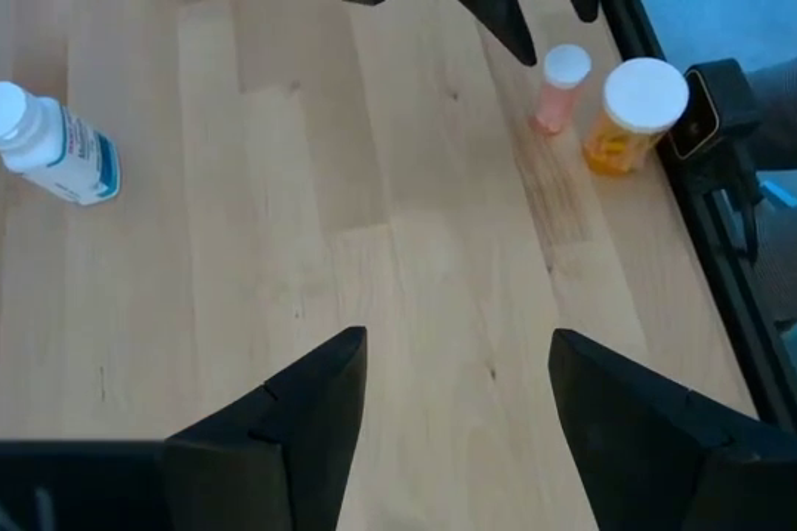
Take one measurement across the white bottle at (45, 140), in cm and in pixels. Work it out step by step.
Physical size ~ 5.0 cm
Endpoints: (21, 175), (67, 111)
Apparent size = sqrt((67 - 21)**2 + (175 - 111)**2) = 79 px
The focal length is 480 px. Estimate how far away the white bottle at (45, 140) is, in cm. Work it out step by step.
Distance = focal length * physical size / apparent size = 480 * 5.0 / 79 = 30.4 cm
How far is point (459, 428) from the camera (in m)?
0.290
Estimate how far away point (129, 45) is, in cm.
39.0
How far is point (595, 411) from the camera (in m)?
0.084
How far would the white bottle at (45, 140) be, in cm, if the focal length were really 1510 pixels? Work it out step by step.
Distance = focal length * physical size / apparent size = 1510 * 5.0 / 79 = 95.6 cm
